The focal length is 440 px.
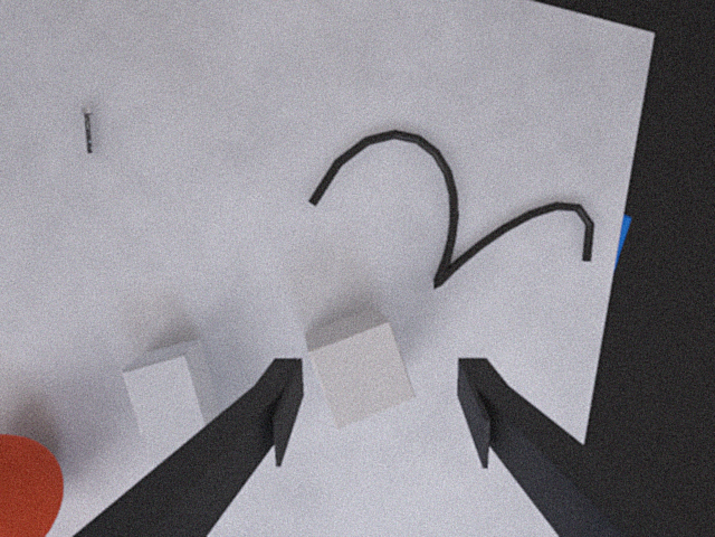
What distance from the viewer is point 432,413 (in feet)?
0.95

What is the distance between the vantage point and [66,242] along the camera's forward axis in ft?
0.82

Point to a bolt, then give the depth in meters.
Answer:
[87, 128], 0.244 meters

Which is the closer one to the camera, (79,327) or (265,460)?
(79,327)

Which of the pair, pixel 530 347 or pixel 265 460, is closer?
pixel 265 460

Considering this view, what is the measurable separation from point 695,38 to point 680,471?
1073 mm

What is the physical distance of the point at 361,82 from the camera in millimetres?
270

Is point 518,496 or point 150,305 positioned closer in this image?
point 150,305

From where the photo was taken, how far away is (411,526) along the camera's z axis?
0.29 m

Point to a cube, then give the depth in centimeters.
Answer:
(359,367), 23.3 centimeters

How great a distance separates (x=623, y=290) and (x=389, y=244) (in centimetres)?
101.4

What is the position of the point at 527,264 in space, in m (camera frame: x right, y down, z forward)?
(0.113, -0.003, 0.294)

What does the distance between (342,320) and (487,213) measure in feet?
0.38

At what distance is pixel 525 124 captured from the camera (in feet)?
0.94

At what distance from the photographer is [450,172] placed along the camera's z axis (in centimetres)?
27.6

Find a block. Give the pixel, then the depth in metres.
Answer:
(171, 396), 0.229 metres

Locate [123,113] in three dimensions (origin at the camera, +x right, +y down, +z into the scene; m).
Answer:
(-0.133, -0.088, 0.250)

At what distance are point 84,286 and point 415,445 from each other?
0.734 feet

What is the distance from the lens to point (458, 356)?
29.0 cm

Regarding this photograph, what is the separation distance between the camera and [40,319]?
0.25m
